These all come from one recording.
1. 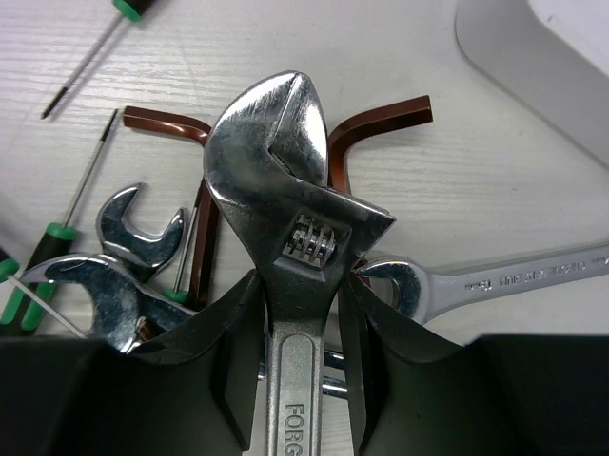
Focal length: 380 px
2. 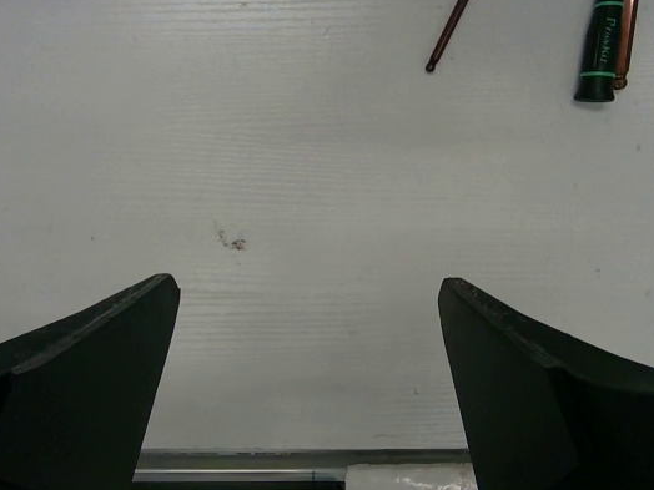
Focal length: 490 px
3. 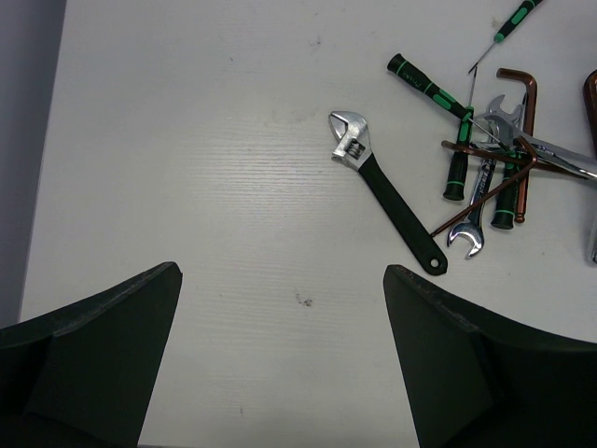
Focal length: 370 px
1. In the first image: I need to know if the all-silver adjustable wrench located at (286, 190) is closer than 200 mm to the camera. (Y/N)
Y.
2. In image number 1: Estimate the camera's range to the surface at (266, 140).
115 mm.
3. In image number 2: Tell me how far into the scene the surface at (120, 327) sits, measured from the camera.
110 mm.
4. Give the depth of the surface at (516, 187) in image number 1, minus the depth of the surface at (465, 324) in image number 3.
89 mm.
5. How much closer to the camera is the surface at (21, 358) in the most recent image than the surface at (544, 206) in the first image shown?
111 mm.
